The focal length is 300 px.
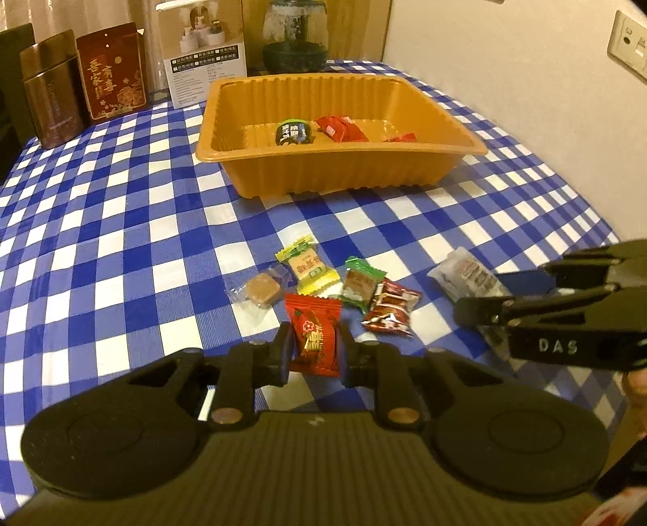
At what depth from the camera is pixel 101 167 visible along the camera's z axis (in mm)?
306

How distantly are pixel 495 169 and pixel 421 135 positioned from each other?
12.1 centimetres

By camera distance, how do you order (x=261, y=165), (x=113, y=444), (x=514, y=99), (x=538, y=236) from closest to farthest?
(x=113, y=444) < (x=261, y=165) < (x=538, y=236) < (x=514, y=99)

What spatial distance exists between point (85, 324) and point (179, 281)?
0.087m

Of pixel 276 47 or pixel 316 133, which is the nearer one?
pixel 316 133

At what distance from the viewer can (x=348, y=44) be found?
1.945ft

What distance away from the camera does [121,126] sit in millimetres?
381

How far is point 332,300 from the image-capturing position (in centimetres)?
15.9

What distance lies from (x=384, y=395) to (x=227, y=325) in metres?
0.149

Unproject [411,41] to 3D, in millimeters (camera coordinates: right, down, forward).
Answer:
(226, -503, 549)

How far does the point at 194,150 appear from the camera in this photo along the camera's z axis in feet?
1.101

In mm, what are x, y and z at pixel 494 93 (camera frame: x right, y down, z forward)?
(337, -307, 434)

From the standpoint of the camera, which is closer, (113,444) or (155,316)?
(113,444)

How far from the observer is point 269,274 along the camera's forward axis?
0.715 ft

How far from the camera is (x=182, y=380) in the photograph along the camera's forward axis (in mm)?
72

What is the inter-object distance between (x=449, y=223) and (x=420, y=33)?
1.779 ft

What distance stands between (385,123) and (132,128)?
1.268 feet

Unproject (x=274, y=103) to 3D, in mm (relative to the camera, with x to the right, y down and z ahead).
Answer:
(-54, -202, 361)

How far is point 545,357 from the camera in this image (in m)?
0.100

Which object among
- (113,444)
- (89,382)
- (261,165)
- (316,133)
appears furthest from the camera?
(316,133)

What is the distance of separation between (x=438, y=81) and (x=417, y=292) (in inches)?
22.05

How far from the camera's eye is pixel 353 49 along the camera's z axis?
0.607 meters
